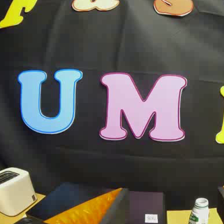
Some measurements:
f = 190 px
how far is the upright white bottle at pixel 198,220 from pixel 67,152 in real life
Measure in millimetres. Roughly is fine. 596
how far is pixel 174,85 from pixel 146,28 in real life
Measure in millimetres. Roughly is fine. 316
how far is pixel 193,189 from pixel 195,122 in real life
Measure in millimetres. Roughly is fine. 357
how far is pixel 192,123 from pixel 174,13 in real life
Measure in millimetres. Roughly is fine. 590
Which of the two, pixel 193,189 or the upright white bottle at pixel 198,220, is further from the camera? pixel 193,189
